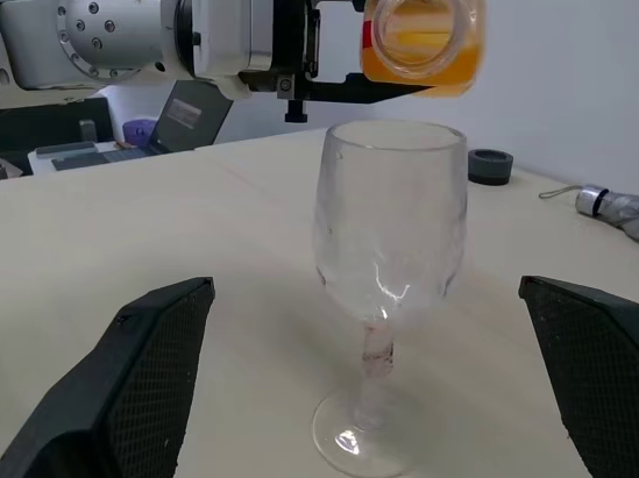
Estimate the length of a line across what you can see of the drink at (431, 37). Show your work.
Actual size: about 5.9 cm
Edges: (364, 28), (484, 44)
Size in the image = sqrt((484 - 364)^2 + (44 - 28)^2) = 121 px
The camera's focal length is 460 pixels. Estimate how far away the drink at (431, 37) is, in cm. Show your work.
Distance from the camera = focal length * actual size / size in the image = 460 * 5.9 / 121 = 22.4 cm
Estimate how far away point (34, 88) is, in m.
0.267
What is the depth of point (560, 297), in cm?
8.9
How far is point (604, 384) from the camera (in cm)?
7.4
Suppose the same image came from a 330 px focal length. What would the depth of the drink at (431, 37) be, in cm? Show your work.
Distance from the camera = focal length * actual size / size in the image = 330 * 5.9 / 121 = 16.1 cm
